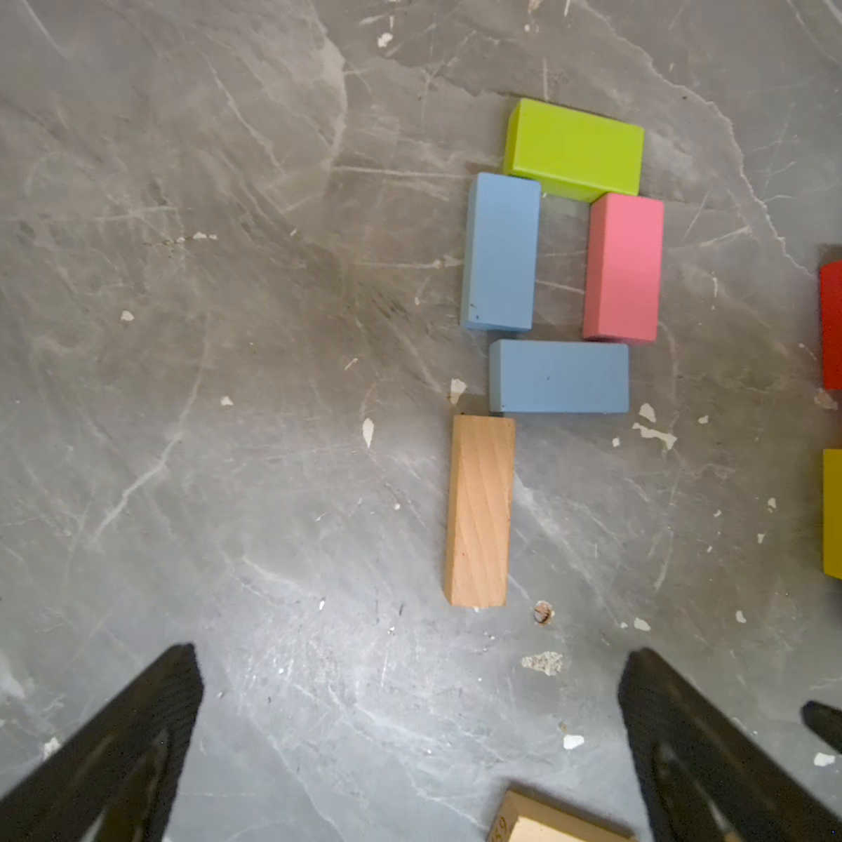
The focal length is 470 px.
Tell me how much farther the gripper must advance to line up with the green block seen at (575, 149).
17.1cm
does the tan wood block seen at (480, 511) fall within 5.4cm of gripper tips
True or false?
False
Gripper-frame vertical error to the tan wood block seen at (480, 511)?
Down 3.8cm
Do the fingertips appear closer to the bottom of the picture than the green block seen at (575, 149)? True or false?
True
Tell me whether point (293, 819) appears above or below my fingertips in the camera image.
Below
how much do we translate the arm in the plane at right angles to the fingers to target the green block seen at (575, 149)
Right 7.6cm and up 9.0cm
